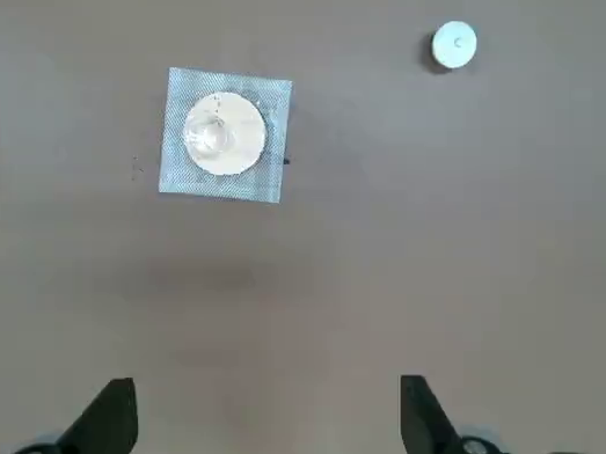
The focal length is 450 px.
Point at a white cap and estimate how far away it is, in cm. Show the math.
Position in the image: (455, 43)
Edges: (454, 21), (454, 68)
Apparent size = 68 - 21 = 47 px
Actual size ~ 5.3 cm
Depth = focal length * actual size / apparent size = 450 * 5.3 / 47 = 50.7 cm
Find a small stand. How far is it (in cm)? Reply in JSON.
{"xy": [223, 133], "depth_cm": 45.4}
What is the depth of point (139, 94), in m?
0.58
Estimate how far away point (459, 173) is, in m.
0.58
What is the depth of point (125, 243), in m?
0.61
